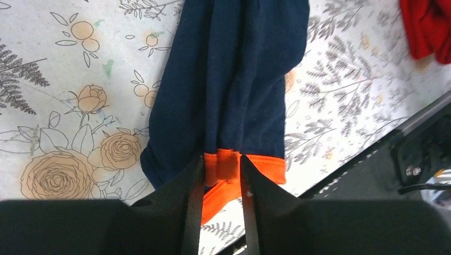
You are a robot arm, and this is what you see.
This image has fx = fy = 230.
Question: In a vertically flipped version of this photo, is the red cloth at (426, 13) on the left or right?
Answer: right

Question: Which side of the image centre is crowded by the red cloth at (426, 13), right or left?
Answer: right

